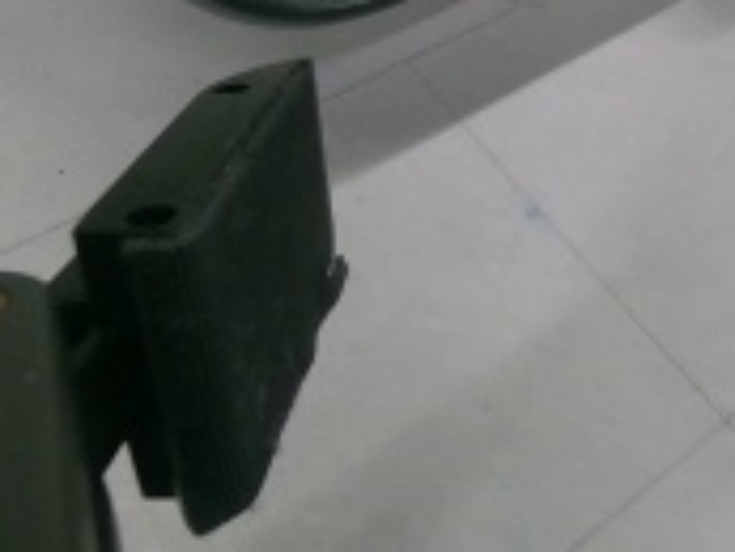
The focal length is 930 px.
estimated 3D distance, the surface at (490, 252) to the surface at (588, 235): 2 centimeters
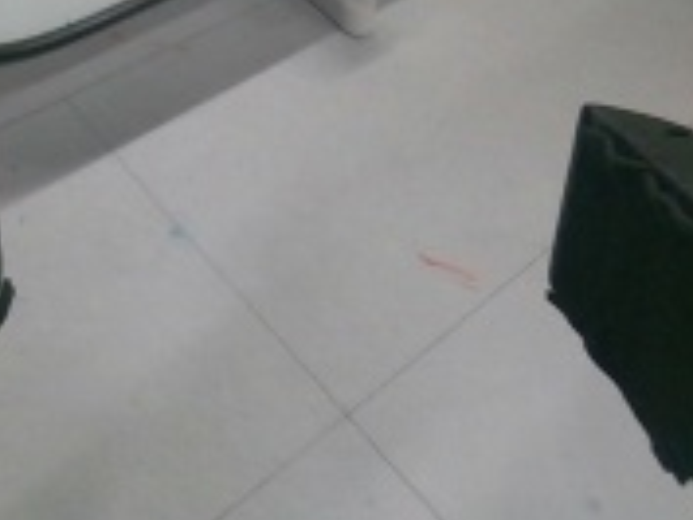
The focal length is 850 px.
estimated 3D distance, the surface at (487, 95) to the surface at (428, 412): 9 centimeters
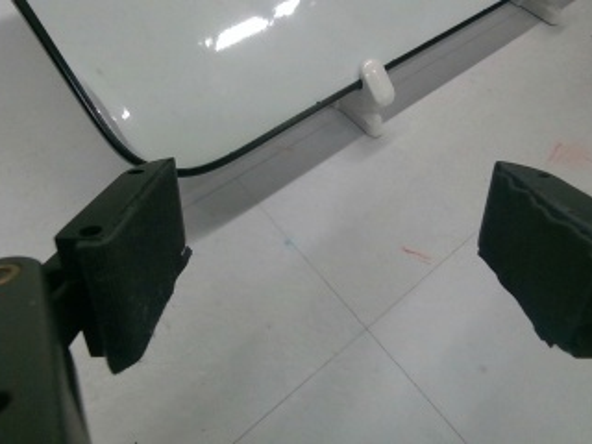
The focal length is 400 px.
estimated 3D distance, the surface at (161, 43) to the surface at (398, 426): 16 centimeters
